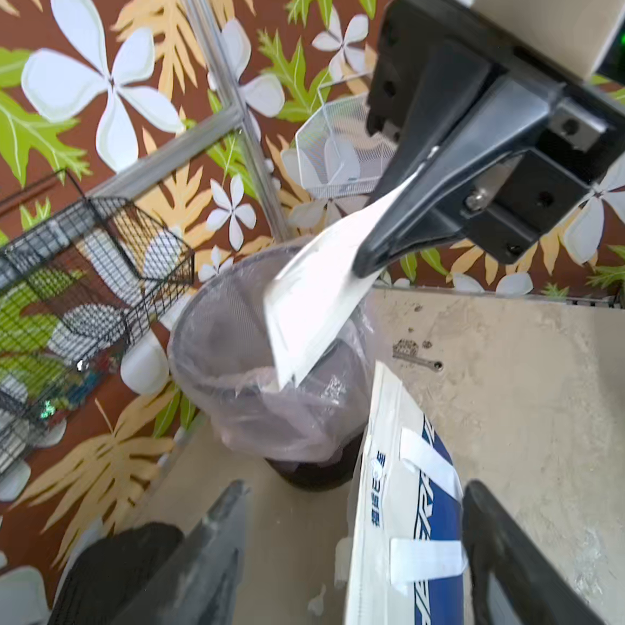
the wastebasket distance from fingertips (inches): 11.5
